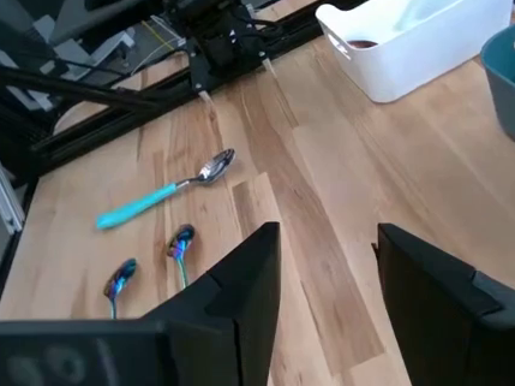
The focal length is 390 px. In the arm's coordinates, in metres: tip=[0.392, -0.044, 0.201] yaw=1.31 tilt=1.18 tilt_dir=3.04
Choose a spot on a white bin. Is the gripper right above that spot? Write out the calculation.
White bin: at (421, 25)
Where the gripper would land: below the picture
Offset right in the picture ≈ 0.077 m
Offset up in the picture ≈ 0.310 m
Picture right, in the arm's axes = (cos(yaw), sin(yaw)) = (cos(1.31), sin(1.31)) = (0.258, 0.966)
Picture up, in the arm's axes = (-sin(yaw), cos(yaw)) = (-0.966, 0.258)
Move = offset right × picture right + offset up × picture up = 0.077 × (0.258, 0.966) + 0.310 × (-0.966, 0.258) = (-0.280, 0.154) m
New position = tip + move = (0.392, -0.044) + (-0.280, 0.154) = (0.112, 0.110) m
Length of the move = √((-0.280)² + 0.154²) = 0.320 m
Lined up (within 0.02 m)? 0.320 ≥ 0.02, so no
